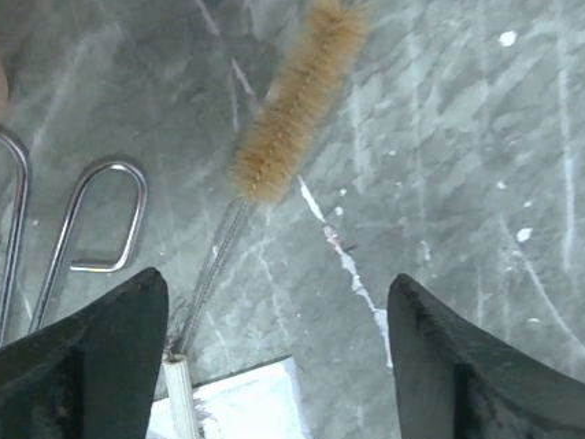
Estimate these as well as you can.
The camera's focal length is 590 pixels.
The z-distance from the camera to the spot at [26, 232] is 25 cm.
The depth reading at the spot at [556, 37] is 27 cm.
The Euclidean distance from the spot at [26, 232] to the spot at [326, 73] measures 14 cm.
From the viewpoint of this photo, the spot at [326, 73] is 26 cm away.
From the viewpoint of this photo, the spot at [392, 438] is 30 cm away.
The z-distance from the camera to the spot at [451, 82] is 27 cm.
